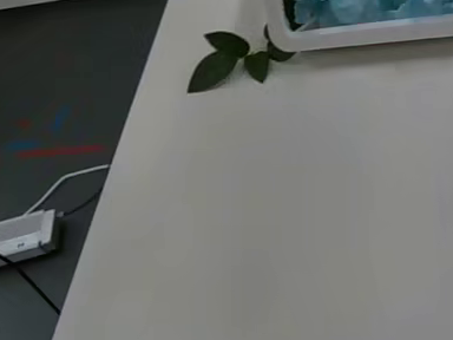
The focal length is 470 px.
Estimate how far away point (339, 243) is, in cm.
39.3
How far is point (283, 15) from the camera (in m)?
0.522
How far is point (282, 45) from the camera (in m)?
0.540
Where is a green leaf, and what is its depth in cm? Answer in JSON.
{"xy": [212, 70], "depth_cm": 57.2}
